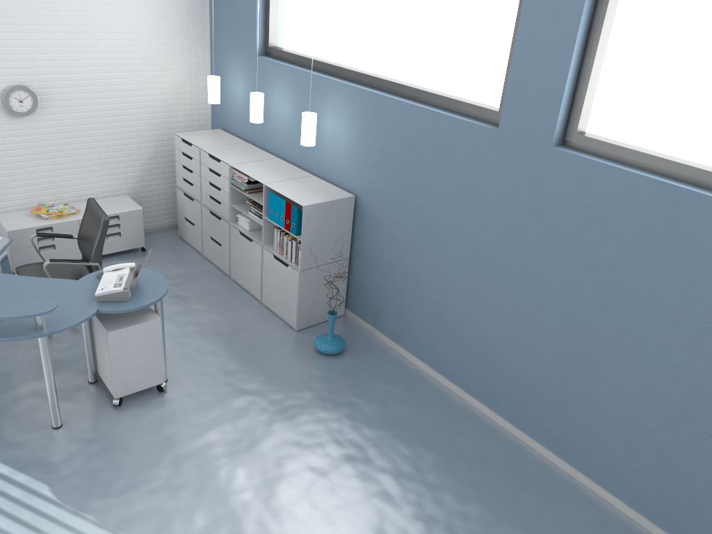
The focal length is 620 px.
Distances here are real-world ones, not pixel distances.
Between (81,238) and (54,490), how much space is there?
219cm

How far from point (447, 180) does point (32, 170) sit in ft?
13.1

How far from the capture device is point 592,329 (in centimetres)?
368

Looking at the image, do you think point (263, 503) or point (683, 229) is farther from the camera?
point (263, 503)

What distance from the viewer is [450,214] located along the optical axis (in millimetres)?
4355

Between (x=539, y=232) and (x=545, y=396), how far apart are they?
110 cm

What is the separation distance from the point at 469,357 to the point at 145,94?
418 cm

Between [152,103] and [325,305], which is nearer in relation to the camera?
[325,305]

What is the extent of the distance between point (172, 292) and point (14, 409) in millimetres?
1826

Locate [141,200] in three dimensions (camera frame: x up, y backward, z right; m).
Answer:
(0.72, -6.65, -2.31)

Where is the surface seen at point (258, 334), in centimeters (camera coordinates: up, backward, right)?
(-57, -518, -82)

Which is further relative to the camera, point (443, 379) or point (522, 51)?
point (443, 379)

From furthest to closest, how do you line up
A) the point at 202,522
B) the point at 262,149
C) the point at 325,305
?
the point at 262,149 > the point at 325,305 > the point at 202,522

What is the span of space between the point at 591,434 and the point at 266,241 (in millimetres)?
3018

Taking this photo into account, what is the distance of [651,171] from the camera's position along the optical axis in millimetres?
3298

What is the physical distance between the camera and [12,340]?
11.7 feet

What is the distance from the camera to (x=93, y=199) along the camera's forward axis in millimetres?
5056

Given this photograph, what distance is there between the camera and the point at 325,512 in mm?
3576

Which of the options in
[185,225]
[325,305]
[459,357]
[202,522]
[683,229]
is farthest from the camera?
[185,225]

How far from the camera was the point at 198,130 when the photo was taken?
675 centimetres

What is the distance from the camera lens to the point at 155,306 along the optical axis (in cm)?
422

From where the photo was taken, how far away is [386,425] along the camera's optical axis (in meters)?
4.30

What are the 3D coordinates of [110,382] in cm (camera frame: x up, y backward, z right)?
(-79, -418, -166)
